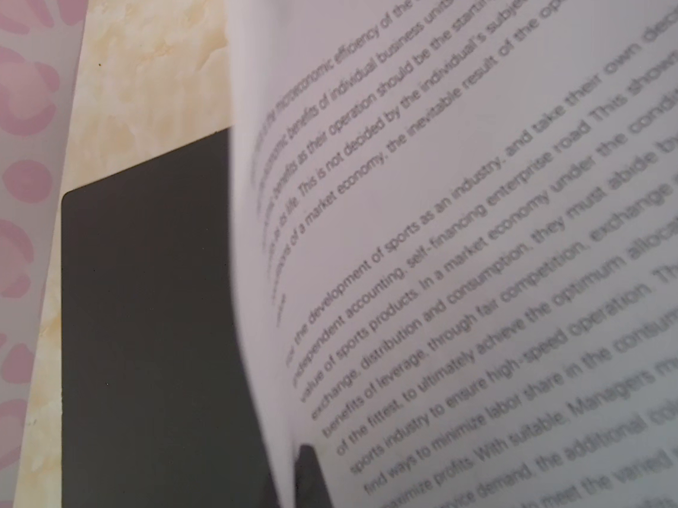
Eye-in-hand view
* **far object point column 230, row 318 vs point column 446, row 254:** point column 230, row 318
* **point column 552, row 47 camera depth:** 10.4 cm
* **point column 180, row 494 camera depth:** 17.1 cm
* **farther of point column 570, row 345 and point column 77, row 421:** point column 77, row 421
